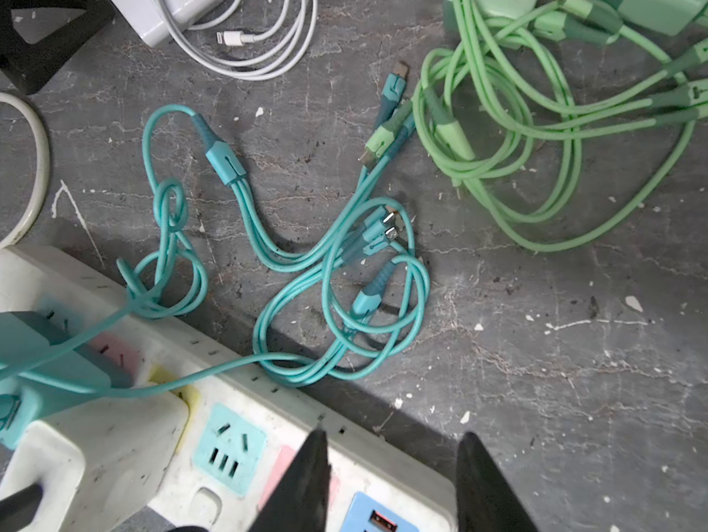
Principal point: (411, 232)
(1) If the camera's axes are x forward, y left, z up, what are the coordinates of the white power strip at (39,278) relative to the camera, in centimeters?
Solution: 21.5, 21.0, -2.2
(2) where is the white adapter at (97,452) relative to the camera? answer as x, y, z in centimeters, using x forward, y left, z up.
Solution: 14.2, 11.6, -7.8
